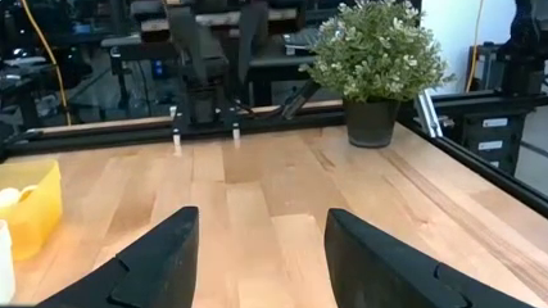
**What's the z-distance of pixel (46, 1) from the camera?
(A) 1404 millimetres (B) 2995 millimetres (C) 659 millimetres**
B

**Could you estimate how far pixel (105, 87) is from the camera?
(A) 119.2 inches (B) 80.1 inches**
A

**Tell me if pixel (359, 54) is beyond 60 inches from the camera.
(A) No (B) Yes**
A

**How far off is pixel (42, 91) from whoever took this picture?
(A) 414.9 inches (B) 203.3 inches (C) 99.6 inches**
C

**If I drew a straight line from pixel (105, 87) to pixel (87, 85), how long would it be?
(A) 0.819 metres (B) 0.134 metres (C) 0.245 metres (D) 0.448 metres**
B

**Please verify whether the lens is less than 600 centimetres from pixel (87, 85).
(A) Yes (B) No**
A

